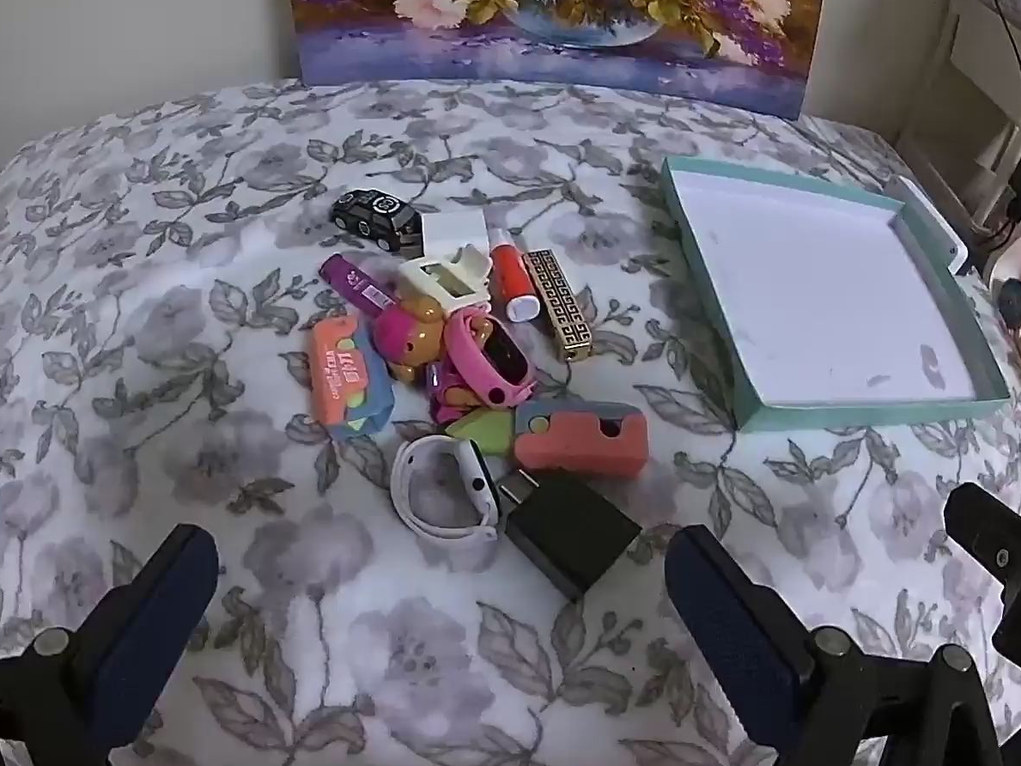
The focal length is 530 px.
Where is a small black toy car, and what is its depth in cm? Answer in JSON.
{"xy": [378, 214], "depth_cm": 34.8}
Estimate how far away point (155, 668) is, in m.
0.073
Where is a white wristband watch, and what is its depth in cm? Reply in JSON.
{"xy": [446, 489], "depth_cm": 26.6}
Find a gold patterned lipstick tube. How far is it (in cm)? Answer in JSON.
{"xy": [558, 304], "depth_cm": 31.0}
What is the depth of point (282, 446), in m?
0.283
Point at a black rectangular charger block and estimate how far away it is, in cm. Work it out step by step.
Position in the image: (571, 527)
Edges: (524, 552), (590, 486)
Size in the image = √((590 − 524)² + (552 − 486)²) = 93 px
Physical size ≈ 4.3 cm
Depth = focal length × physical size ÷ size in the image = 530 × 4.3 ÷ 93 = 24.5 cm
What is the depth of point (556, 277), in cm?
32.2
